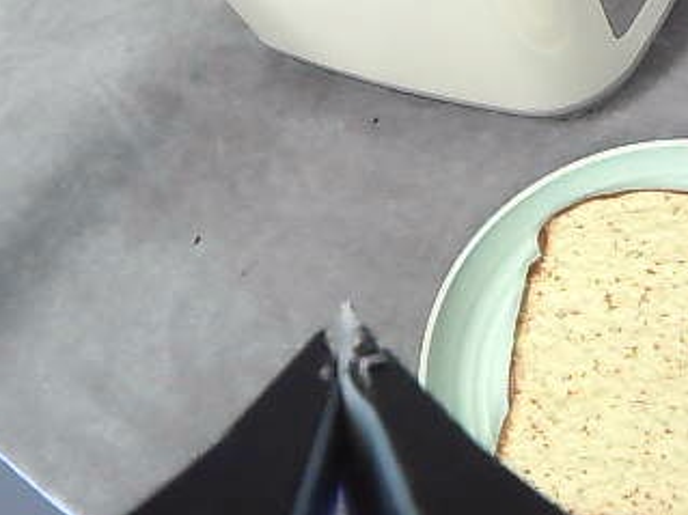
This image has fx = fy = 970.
Estimate the camera's range to the spot at pixel (492, 335).

The spot at pixel (492, 335) sits about 43.5 cm away.

What's the camera depth reading for the spot at pixel (466, 319)?

Close to 43.9 cm.

From the spot at pixel (434, 432), how far is the spot at pixel (413, 356)?

It's about 35.6 cm.

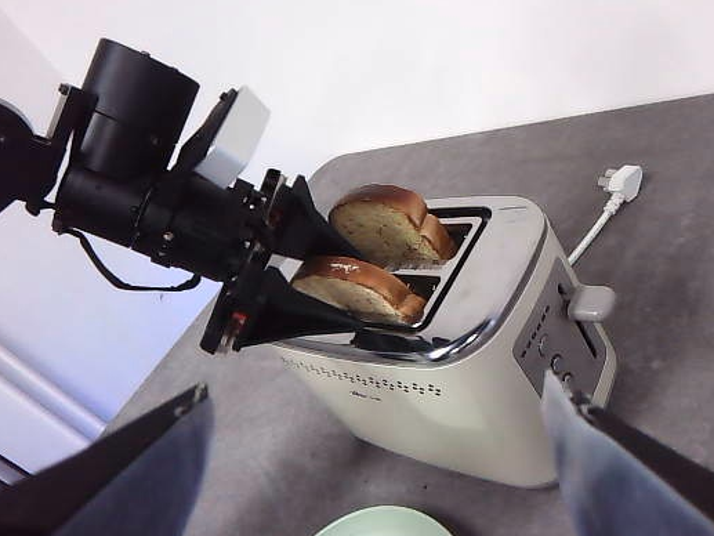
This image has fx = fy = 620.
Estimate the camera's range to the spot at pixel (301, 54).

The spot at pixel (301, 54) sits about 102.6 cm away.

What's the camera depth reading for the spot at pixel (303, 3)?

Close to 93.9 cm.

From the spot at pixel (303, 3), how far is the spot at pixel (301, 54)?

It's about 9.8 cm.

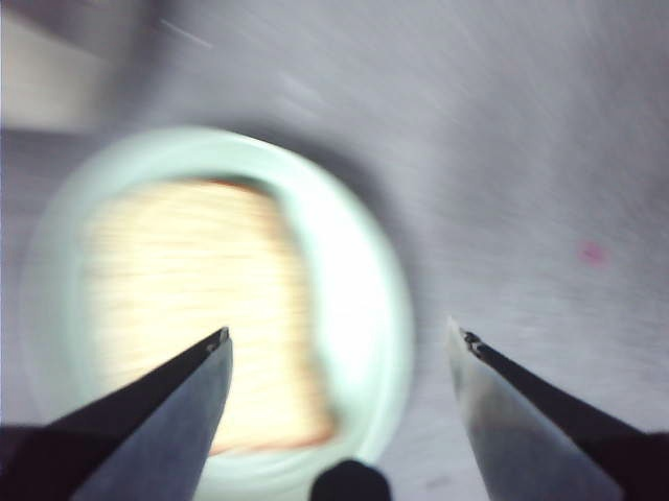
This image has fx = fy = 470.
Estimate the camera's range to the spot at pixel (421, 24).

The spot at pixel (421, 24) sits about 23.6 cm away.

What's the camera depth reading for the spot at pixel (79, 421)?

Close to 8.0 cm.

From the spot at pixel (421, 24), how far is the spot at pixel (490, 382)?

It's about 19.3 cm.

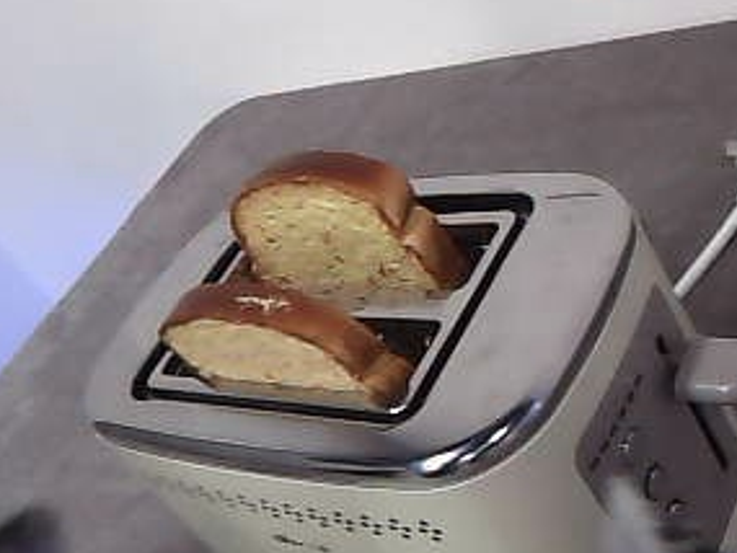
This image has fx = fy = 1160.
Estimate the camera's range to the spot at pixel (84, 280).

The spot at pixel (84, 280) sits about 104.3 cm away.

What's the camera depth reading for the spot at pixel (140, 267)?

Close to 100.6 cm.

From the spot at pixel (531, 182), how far is the spot at pixel (140, 267)?

It's about 59.2 cm.

